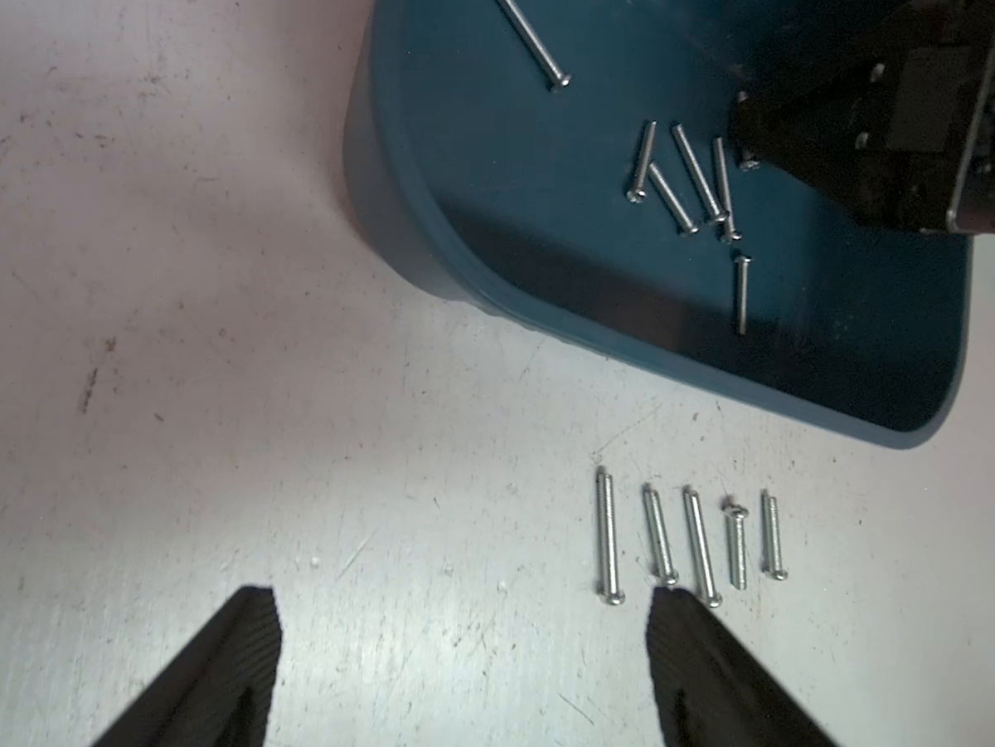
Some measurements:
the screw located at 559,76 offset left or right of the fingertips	3.7 centimetres to the right
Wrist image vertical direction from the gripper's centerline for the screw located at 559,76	Up
